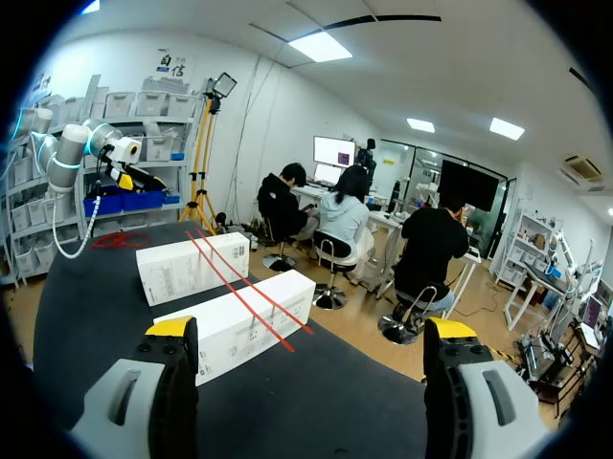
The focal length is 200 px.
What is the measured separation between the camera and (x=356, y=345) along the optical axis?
1.26 metres

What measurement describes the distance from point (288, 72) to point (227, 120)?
1.38m

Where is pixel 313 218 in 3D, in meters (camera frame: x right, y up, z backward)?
(0.021, 0.154, -2.050)

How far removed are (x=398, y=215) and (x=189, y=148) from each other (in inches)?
87.17

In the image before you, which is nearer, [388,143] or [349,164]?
[349,164]

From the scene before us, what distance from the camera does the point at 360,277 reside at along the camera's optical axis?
213.9cm

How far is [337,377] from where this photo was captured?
0.28 meters

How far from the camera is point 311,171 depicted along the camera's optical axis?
3.79 meters

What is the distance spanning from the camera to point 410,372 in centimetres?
102.4

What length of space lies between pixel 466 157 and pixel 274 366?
20.558 ft

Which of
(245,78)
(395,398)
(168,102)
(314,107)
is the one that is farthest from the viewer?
(314,107)

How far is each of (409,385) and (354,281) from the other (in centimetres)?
186.1

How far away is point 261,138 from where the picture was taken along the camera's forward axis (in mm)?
2671

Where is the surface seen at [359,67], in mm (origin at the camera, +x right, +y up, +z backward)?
(675, 2337, -2060)

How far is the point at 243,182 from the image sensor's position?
271.0 cm

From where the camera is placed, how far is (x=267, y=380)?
0.26 m

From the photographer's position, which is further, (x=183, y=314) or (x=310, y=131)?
(x=310, y=131)
